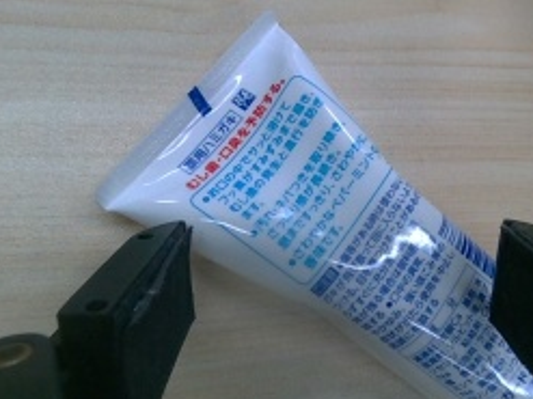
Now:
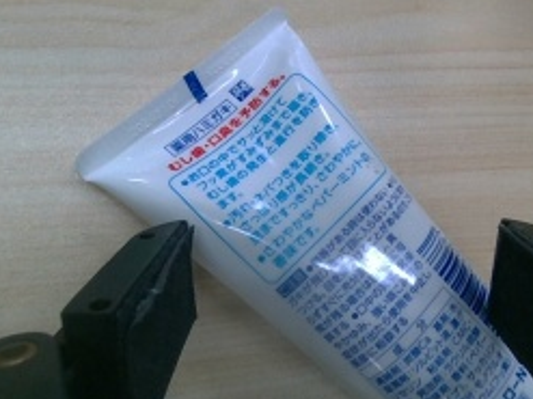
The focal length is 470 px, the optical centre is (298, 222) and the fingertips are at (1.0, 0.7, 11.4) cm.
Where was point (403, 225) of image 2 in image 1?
[420, 213]
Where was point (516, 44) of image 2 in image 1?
[525, 46]
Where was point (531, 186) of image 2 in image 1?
out of view
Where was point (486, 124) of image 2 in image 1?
[498, 118]
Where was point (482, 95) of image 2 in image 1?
[494, 92]
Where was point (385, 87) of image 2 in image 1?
[408, 80]
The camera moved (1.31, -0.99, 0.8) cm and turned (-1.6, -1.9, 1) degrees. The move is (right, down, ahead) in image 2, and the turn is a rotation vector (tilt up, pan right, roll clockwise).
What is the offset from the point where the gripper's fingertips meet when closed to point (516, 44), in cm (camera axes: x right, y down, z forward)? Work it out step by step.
In image 1: (525, 46)
Lens distortion: small
With the camera's turn undone = (525, 46) rotated by (1.6, 1.9, -1) degrees = (544, 24)
Disparity in x = 544 - 516 = 28 px
Pixels from centre = 544 - 298 = 246 px
Depth = (focal length · move right - pixels from centre · move ahead) / disparity = (470 · 1.31 - 246 · 0.8) / 28 = (615.7 - 196.8) / 28 = 418.9 / 28 = 15.0 cm
Right of the camera = (x - centre x) · depth / focal length = (516 - 298) · 15.0 / 470 = 7.0 cm
Down from the camera = (y - centre y) · depth / focal length = (44 - 222) · 15.0 / 470 = -5.7 cm
Offset = (right, down, depth) - fingertips = (7.0, -5.7, 15.0) - (1.0, 0.7, 11.4) = (6.0, -6.4, 3.6) cm
Between the fingers? no
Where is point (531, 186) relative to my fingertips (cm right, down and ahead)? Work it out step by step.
In image 1: out of view, so can't triangulate
Depth ≈ 15.2 cm
Right of the camera = (x - centre x) · depth / focal length = (531 - 298) · 15.2 / 470 = 7.5 cm
Down from the camera = (y - centre y) · depth / focal length = (186 - 222) · 15.2 / 470 = -1.2 cm
Offset = (right, down, depth) - fingertips = (7.5, -1.2, 15.2) - (1.0, 0.7, 11.4) = (6.5, -1.9, 3.8) cm
Between the fingers? no
